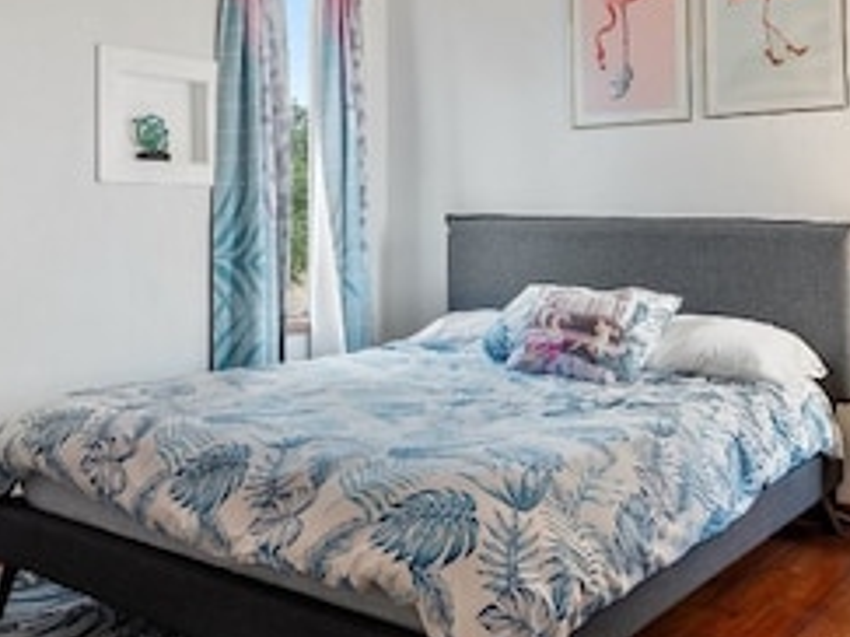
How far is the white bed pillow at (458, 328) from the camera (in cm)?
416.4
